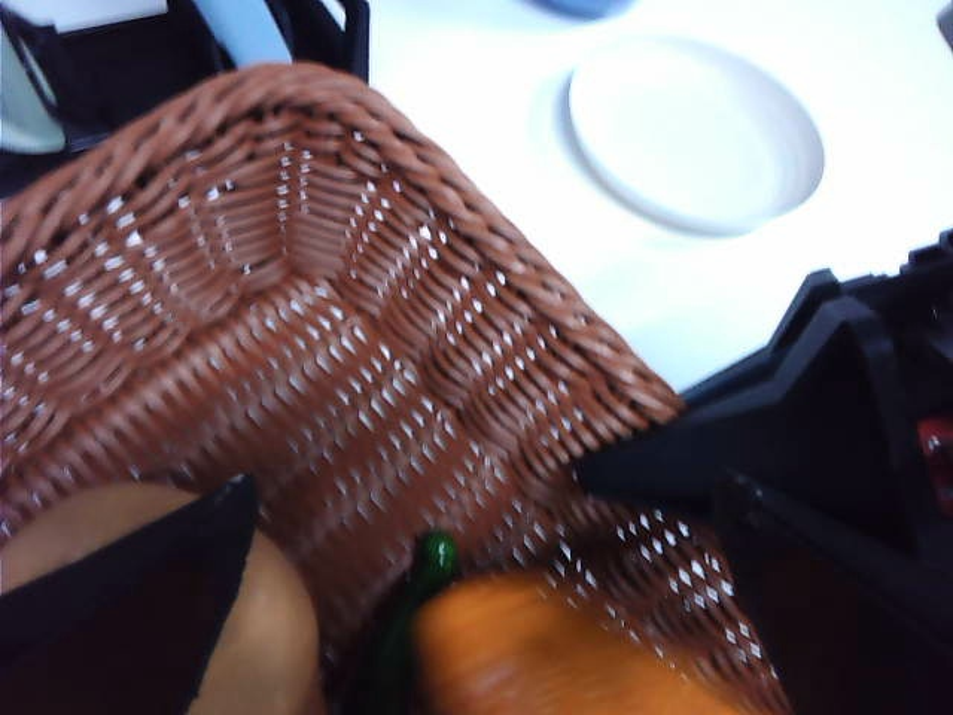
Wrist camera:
(1) Direction in the image for moving the basket at [265, 286] to the dark green cucumber at [384, 674]? Answer up or down.
Solution: Down.
(2) Which side of the frame must the basket at [265, 286] be shifted toward so it is in line with the gripper?
Solution: Right.
(3) If the robot moves its gripper to the left, does the gripper head toward the dark green cucumber at [384, 674]? Write 1 for yes and 0 for no.
Solution: 1
(4) If the gripper were moved 0.09 metres forward, would its fingertips pass beyond the basket at [265, 286]? Write 1 for yes and 0 for no.
Solution: 0
